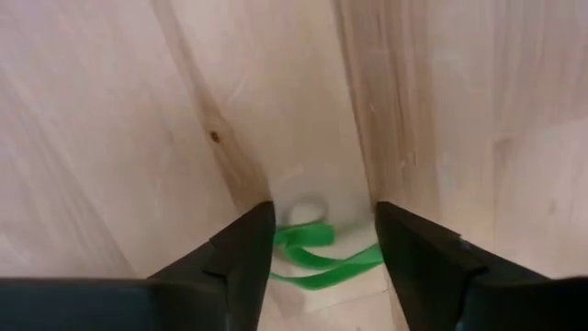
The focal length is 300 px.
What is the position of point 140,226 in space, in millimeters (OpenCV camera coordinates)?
(-53, 20, 100)

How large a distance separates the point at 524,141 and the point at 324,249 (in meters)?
0.078

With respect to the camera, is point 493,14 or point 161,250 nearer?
point 493,14

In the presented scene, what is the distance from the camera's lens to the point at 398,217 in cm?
9.0

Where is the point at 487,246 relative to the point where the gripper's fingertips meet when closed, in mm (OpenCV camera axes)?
(66, 12, 8)

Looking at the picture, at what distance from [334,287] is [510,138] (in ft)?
0.273

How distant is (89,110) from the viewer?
83 mm

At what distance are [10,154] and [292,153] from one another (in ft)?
0.272

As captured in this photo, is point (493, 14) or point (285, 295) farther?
point (285, 295)

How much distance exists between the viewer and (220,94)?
8.5 centimetres

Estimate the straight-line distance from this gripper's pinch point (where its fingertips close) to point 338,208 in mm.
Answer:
9

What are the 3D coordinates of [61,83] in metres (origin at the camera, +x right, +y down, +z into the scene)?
(-0.064, -0.023, 0.080)

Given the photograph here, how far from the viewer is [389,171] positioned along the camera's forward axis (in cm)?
10.0

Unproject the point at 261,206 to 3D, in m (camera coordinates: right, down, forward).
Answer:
(-0.012, 0.013, 0.100)

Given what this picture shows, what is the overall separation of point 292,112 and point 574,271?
142mm

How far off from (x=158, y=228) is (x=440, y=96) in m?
0.101

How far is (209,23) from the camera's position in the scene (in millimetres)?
77

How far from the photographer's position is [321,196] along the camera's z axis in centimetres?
10.1

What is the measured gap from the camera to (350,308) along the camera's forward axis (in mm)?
125

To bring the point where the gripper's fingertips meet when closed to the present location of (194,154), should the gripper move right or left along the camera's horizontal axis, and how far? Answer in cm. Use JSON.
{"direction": "left", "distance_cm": 4.1}

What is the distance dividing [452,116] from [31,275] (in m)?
0.153

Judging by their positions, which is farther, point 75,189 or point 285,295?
point 285,295

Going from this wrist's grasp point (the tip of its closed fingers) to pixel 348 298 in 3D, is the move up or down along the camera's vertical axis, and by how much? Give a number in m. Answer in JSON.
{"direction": "down", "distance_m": 0.035}

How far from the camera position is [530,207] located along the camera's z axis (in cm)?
11.2

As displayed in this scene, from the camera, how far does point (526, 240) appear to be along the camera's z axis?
0.118 m
